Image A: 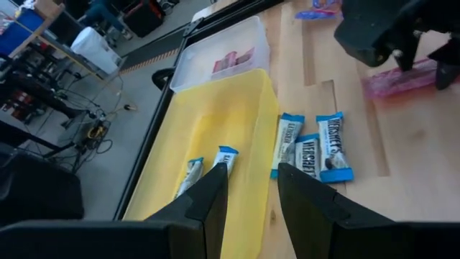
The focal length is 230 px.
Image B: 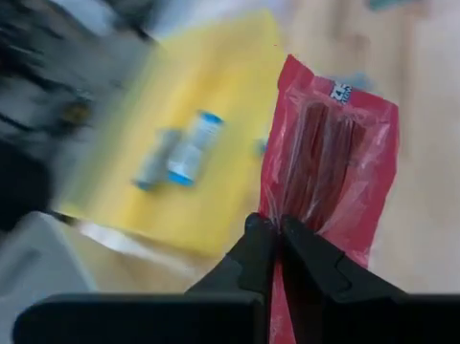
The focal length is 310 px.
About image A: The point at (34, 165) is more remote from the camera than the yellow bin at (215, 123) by 1.6 metres.
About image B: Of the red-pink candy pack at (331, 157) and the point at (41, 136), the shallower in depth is the red-pink candy pack at (331, 157).
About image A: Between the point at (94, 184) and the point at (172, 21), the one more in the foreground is the point at (94, 184).
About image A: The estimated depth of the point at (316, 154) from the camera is 0.3 metres.
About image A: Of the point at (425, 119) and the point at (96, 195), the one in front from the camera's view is the point at (425, 119).
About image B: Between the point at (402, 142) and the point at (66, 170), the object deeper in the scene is the point at (66, 170).
